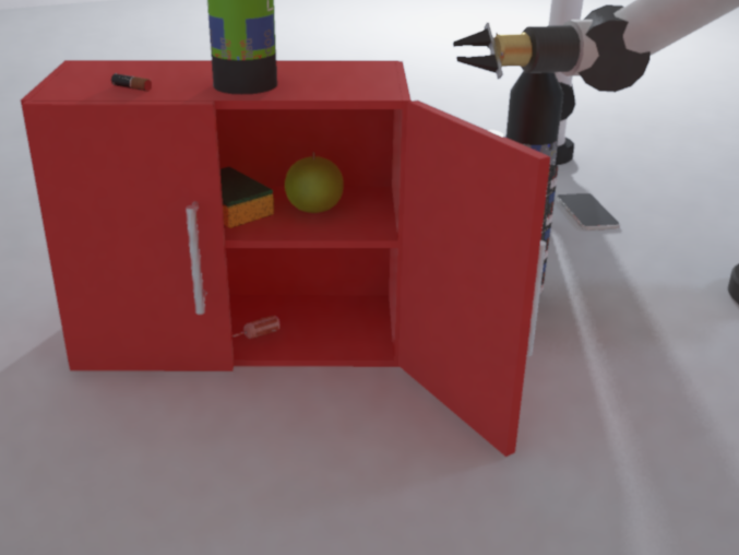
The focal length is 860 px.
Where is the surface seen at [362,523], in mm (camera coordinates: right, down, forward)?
(-7, 254, 891)

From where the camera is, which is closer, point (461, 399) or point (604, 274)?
point (461, 399)

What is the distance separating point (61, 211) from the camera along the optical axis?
1007mm

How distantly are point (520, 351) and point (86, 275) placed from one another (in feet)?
1.734

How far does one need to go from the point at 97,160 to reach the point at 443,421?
508 mm

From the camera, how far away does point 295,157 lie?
117.9cm

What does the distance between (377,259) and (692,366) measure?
17.77 inches

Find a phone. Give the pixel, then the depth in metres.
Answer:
[587,212], 1.562 metres

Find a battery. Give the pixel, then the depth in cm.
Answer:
[131,82], 98.8 cm

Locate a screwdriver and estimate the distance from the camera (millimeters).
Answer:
(261, 327), 1171 millimeters

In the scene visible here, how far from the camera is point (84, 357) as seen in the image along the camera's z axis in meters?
1.106

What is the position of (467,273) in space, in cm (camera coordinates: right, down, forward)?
(10.8, -0.4, 95.3)

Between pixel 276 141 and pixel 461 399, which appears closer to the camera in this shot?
pixel 461 399

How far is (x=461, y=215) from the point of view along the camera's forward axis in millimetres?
936

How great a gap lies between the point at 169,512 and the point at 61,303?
32.3 centimetres

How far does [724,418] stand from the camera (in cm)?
105.5

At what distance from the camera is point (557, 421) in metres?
1.045

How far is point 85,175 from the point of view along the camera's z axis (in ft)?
3.234

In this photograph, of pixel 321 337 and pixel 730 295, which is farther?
pixel 730 295

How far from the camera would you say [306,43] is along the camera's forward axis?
2687mm
